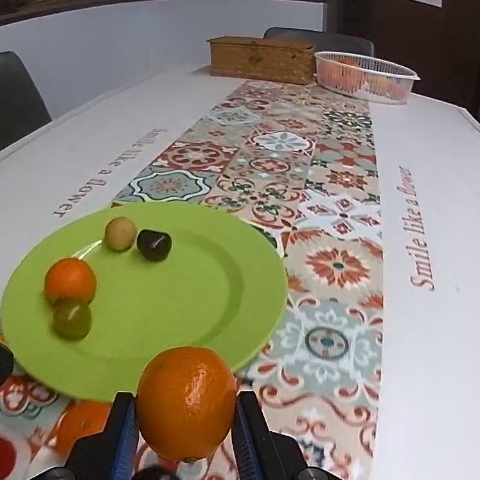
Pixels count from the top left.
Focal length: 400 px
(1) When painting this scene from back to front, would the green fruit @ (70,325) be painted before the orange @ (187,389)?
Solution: yes
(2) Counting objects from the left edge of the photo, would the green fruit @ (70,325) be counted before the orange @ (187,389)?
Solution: yes
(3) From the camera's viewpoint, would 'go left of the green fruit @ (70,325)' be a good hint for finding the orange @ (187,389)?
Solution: no
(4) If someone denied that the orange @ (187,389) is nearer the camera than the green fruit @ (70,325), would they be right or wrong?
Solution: wrong
